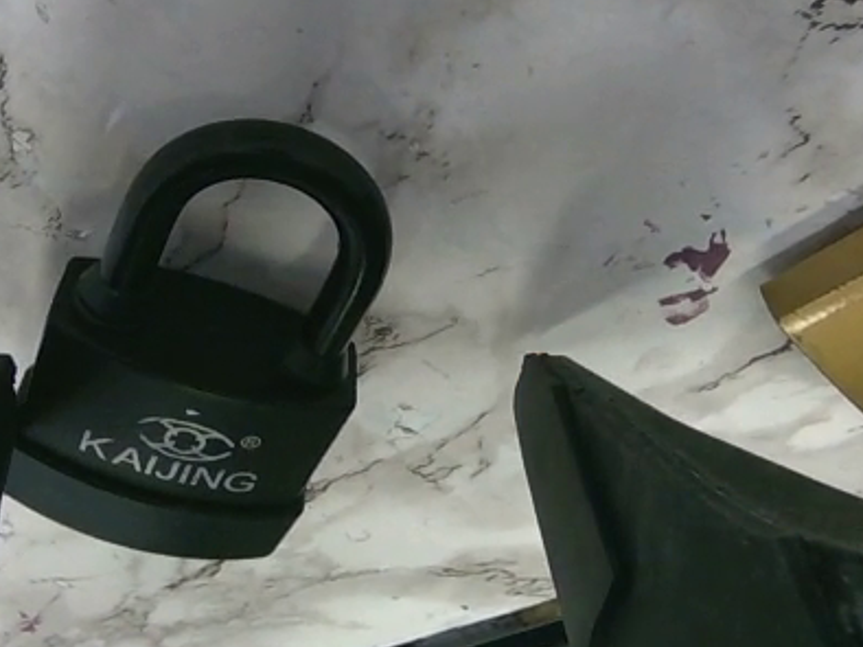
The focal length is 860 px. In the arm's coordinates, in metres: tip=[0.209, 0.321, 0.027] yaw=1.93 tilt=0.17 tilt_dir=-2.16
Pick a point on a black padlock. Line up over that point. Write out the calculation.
Black padlock: at (185, 400)
Where the gripper would land: (277, 382)
Gap right in the picture ≈ -0.013 m
Gap up in the picture ≈ 0.007 m (measured parallel to the ground, though from here the point appears below the landing spot)
Picture right, in the arm's axes = (cos(yaw), sin(yaw)) = (cos(1.93), sin(1.93)) = (-0.352, 0.936)
Picture up, in the arm's axes = (-sin(yaw), cos(yaw)) = (-0.936, -0.352)
Move = gap right · picture right + gap up · picture up = -0.013 · (-0.352, 0.936) + 0.007 · (-0.936, -0.352) = (-0.002, -0.015) m
Goal = tip + move = (0.209, 0.321) + (-0.002, -0.015) = (0.207, 0.306) m
Length of the move = √((-0.002)² + (-0.015)²) = 0.015 m
Already lined up (within 0.02 m)? 0.015 < 0.02, so yes
